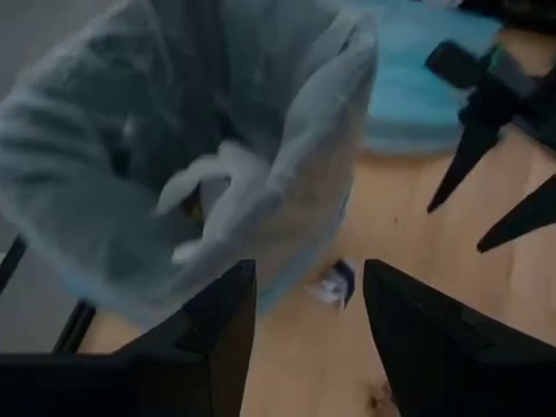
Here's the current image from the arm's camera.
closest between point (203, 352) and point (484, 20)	Point (203, 352)
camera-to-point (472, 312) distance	0.072 m
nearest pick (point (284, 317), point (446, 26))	Point (284, 317)
